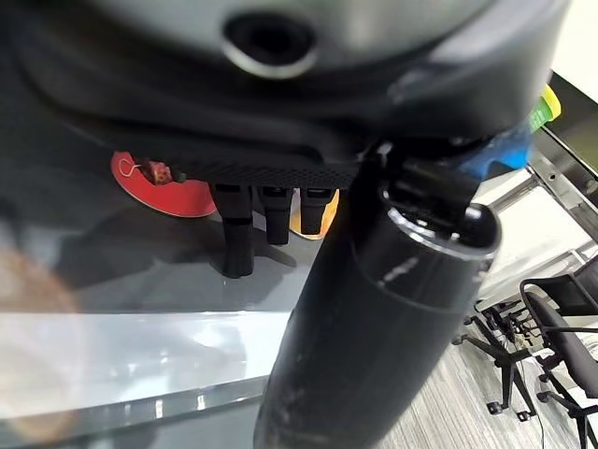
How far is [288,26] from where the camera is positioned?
0.141ft

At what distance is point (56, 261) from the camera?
11.8 cm

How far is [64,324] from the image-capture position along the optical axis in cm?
11.0

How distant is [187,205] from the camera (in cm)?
16.6

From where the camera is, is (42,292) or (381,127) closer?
(381,127)

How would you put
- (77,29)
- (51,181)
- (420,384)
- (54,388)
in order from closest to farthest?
(77,29) → (420,384) → (54,388) → (51,181)

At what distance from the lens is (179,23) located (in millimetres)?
43

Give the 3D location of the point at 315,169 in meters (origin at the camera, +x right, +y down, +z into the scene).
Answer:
(0.001, -0.016, 0.067)

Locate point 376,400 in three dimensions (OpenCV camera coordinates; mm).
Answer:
(16, 41, 70)

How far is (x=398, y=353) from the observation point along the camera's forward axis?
6.2cm

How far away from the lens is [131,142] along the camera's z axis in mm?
60

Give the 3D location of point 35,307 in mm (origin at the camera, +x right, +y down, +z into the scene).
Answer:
(-105, 27, 106)

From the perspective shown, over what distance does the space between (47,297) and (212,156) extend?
0.103 meters

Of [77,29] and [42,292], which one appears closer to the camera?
[77,29]

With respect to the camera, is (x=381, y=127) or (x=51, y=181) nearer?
(x=381, y=127)

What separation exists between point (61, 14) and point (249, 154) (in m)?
0.035

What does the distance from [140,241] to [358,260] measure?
0.128 meters

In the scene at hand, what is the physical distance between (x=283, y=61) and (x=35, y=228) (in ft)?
0.446

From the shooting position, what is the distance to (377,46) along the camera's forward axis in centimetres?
4.6

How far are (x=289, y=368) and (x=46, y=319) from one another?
9.9cm

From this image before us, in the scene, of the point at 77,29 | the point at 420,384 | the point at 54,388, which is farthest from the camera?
the point at 54,388

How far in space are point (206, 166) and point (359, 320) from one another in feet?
0.166

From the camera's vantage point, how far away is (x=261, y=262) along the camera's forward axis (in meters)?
0.181
